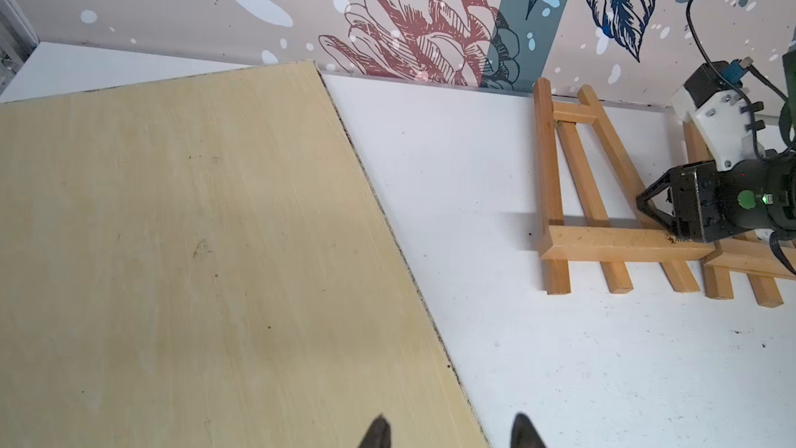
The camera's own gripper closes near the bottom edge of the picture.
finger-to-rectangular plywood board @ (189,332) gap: 10.3 inches
